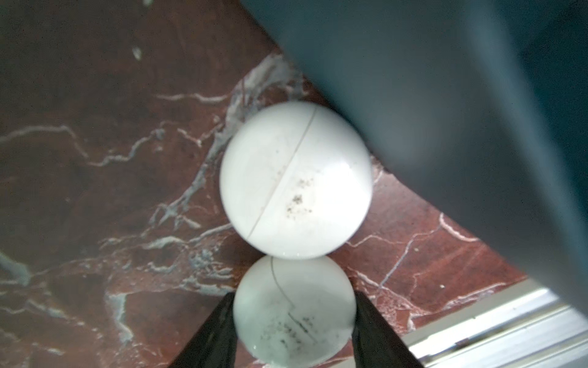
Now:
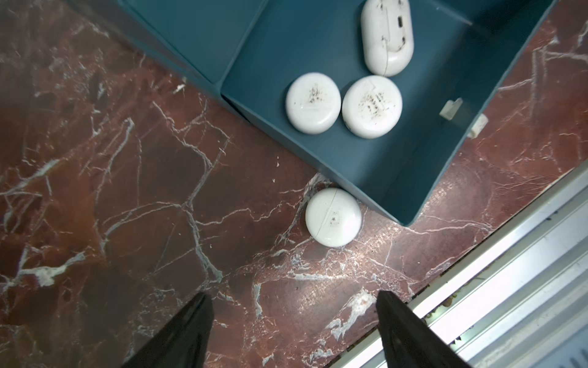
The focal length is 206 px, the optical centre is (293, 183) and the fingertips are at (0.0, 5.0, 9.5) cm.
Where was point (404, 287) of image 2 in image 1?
[403, 319]
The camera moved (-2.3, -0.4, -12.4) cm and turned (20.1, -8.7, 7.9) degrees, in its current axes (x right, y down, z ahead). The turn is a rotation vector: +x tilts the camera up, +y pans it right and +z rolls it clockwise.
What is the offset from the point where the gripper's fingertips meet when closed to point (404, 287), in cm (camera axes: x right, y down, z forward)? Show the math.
In image 1: (403, 319)
Lens distortion: small
Without the rotation = (403, 319) rotated by (-20.1, 8.7, -7.9) degrees = (543, 464)
Shift in y = 464 - 287 = 177 px
Pixels from centre = 464 - 183 = 281 px
Depth = (focal length * move down - pixels from centre * move ahead) / shift = (206 * (-0.4) - 281 * (-12.4)) / 177 = (-82.4 - (-3484.4)) / 177 = 3402 / 177 = 19.2 cm
Right of the camera ≈ 10.4 cm
Down from the camera ≈ 9.1 cm
From the fingertips = (right, down, depth) - fingertips = (10.4, 9.1, 19.2) - (0.0, 5.0, 9.5) = (10.4, 4.1, 9.7) cm
Would the fingertips close on that exact spot? no
